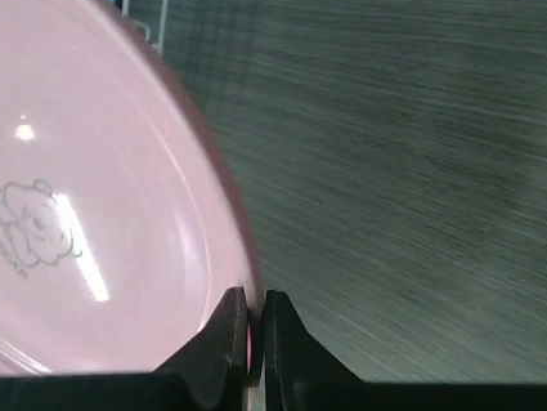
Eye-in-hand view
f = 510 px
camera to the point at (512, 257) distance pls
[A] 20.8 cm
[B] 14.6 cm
A
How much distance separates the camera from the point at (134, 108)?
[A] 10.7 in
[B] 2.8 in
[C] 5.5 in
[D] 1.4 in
C
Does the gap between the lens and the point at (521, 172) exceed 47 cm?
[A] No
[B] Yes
A
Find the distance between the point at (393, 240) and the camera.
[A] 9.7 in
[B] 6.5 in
A
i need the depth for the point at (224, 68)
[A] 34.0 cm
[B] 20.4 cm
A
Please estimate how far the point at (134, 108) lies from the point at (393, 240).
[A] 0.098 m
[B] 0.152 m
B
